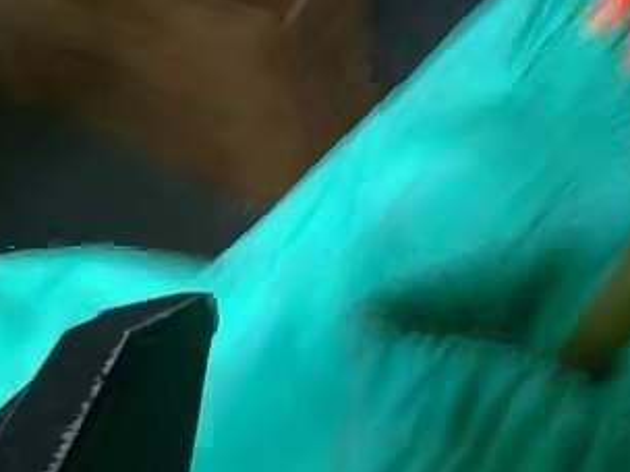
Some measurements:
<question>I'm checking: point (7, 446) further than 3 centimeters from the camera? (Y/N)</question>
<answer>Y</answer>
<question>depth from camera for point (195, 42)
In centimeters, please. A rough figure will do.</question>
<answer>86 centimeters</answer>
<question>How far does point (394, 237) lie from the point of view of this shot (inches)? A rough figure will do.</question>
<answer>4 inches</answer>
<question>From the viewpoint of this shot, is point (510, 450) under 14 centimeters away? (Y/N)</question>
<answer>Y</answer>
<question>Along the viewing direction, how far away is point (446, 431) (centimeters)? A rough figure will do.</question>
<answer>9 centimeters</answer>
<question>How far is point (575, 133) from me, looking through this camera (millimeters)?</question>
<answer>107 millimeters</answer>
